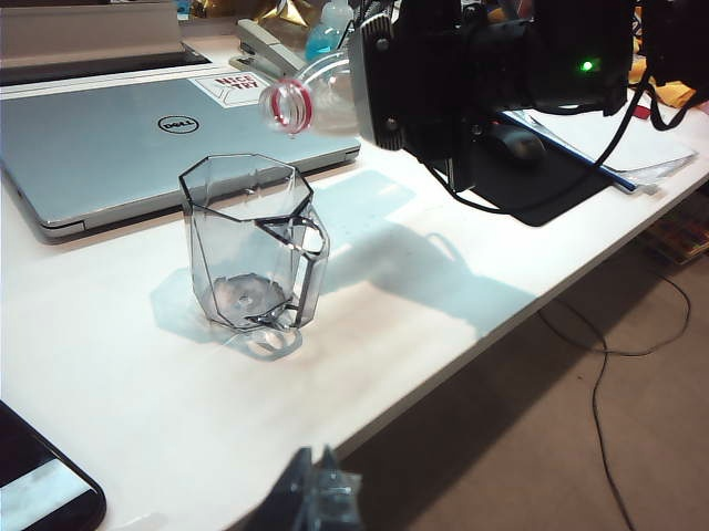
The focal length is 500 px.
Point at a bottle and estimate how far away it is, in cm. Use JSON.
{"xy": [297, 107], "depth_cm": 33.3}
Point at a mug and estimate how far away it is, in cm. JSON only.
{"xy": [257, 245], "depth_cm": 30.3}
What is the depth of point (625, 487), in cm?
116.4
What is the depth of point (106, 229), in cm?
41.4
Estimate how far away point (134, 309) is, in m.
0.356
